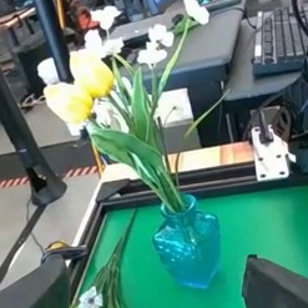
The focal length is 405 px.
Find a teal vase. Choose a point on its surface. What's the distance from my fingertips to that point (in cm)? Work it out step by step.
Where the fingertips would meet: at (160, 273), depth ≈ 11.0 cm
Teal vase: at (188, 246), depth ≈ 49.0 cm
Ahead = object depth - fingertip depth = 49.0 - 11.0 = 38.0 cm
Right of the fingertips ≈ 6.9 cm
Down from the fingertips ≈ 3.3 cm
Straight-line distance = sqrt(ahead^2 + right^2 + down^2) = sqrt(38.0^2 + 6.9^2 + 3.3^2) = 38.8 cm
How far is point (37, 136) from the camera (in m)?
3.555
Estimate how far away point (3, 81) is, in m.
2.314
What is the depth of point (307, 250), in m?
0.534
